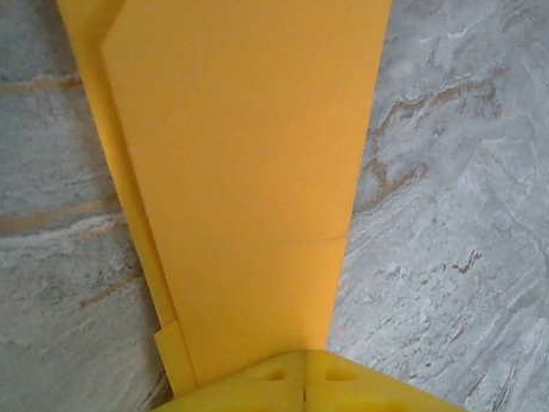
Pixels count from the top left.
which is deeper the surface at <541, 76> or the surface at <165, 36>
The surface at <541, 76>.

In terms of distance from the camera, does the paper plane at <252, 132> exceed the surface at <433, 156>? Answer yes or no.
No.

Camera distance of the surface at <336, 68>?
8 centimeters.

